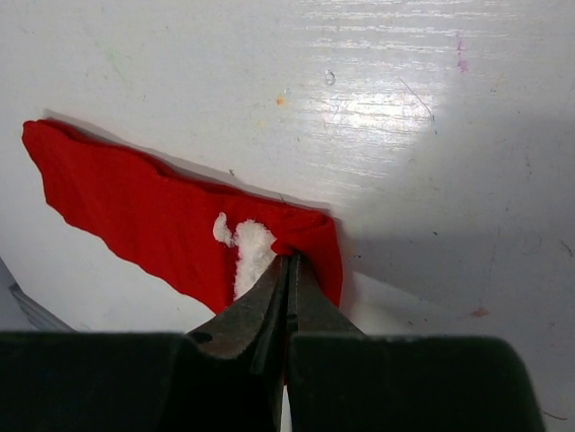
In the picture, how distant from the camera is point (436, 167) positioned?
0.108 metres

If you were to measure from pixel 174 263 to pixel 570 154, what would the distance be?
0.592 ft

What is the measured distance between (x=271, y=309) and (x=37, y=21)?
19.3 cm

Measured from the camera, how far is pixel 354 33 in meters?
0.103

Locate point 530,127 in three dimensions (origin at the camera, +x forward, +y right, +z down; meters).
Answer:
(0.088, 0.056, -0.020)

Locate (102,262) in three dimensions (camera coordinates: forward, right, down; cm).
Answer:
(31.4, -14.3, 3.6)

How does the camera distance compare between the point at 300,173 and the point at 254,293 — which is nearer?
the point at 254,293

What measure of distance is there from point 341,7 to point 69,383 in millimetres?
101

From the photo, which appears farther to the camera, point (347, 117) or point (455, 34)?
point (347, 117)

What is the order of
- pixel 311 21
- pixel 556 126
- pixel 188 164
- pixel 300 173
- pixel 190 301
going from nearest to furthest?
pixel 556 126 < pixel 311 21 < pixel 300 173 < pixel 188 164 < pixel 190 301

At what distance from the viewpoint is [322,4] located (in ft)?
0.341

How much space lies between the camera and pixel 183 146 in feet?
0.568

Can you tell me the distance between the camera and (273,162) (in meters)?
0.145

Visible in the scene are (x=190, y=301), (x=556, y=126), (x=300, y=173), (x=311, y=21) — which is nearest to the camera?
(x=556, y=126)

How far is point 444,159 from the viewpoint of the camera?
0.105 m

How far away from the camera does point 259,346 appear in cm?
6.9

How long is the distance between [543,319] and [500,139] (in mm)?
56

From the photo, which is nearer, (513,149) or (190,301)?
(513,149)

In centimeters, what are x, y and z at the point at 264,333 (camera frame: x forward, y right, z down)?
(8.1, -0.5, 2.4)

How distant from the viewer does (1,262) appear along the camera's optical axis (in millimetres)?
596

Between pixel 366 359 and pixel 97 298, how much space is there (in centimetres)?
39.3

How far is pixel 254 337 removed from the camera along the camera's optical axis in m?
0.076
